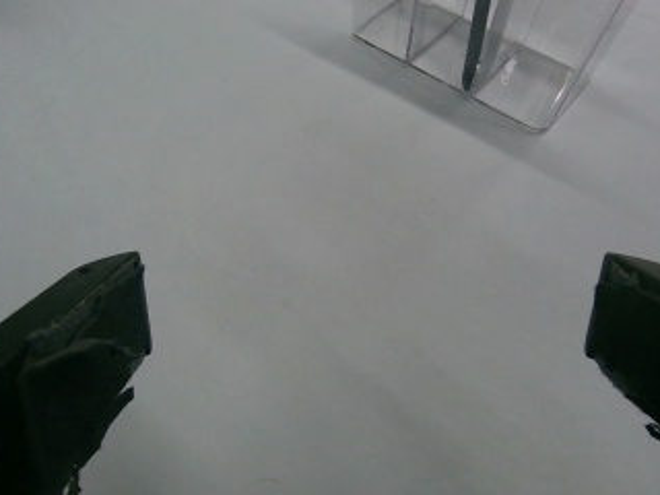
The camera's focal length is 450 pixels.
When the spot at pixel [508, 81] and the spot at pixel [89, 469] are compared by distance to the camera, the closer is the spot at pixel [89, 469].
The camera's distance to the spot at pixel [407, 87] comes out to 9.7 in.
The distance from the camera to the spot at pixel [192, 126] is 9.2 in.
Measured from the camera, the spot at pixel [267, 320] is 7.1 in away.
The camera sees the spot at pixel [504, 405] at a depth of 6.5 in.
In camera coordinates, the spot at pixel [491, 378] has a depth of 6.6 in.
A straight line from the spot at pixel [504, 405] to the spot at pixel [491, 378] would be 0.4 in long.
